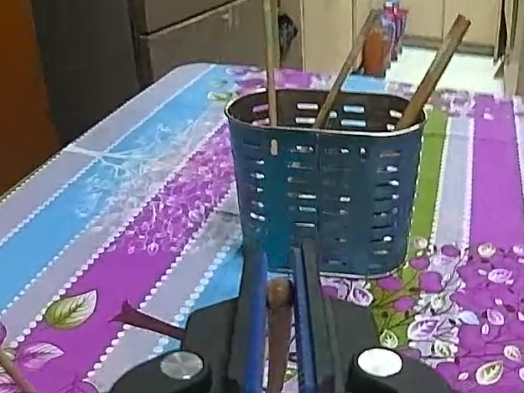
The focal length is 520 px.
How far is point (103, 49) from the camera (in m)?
1.092
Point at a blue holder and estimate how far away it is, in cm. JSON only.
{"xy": [340, 187], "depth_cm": 38.6}
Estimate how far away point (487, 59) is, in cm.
305.3
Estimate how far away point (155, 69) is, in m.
1.070
